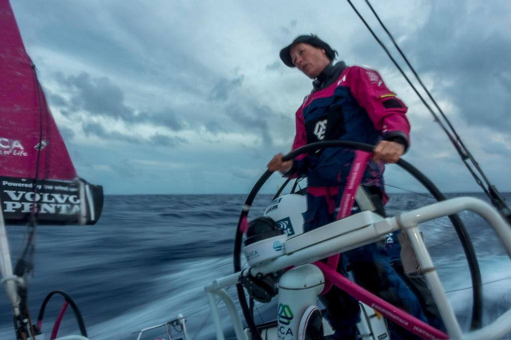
<question>From the camera's viewpoint, is point (365, 232) closer in than the black baseball cap? Answer yes or no.</question>
<answer>yes</answer>
<question>What is the true 3D distance from the black baseball cap at (310, 42) to the red jacket sleeve at (380, 103) in meters? Leave out the unit.</question>
<answer>0.6</answer>
<question>Tell me the distance between point (338, 86) and the pink and navy sailing jacket at (346, 121). In meters, please. Leave out the unit.</question>
<answer>0.2</answer>
<question>what depth is the red jacket sleeve at (380, 103) at
In meters, please. Leave out the unit.</question>
<answer>2.6</answer>
<question>How far away from the viewer does the pink and navy sailing jacket sit in meters? Leave out the unit.</question>
<answer>2.8</answer>
<question>Need depth of point (338, 86) from the camera. In meters, please. Leave out the unit.</question>
<answer>2.8</answer>
<question>Please tell me the depth of point (92, 214) as seen from the camera. In meters, please. Leave out the unit.</question>
<answer>2.9</answer>
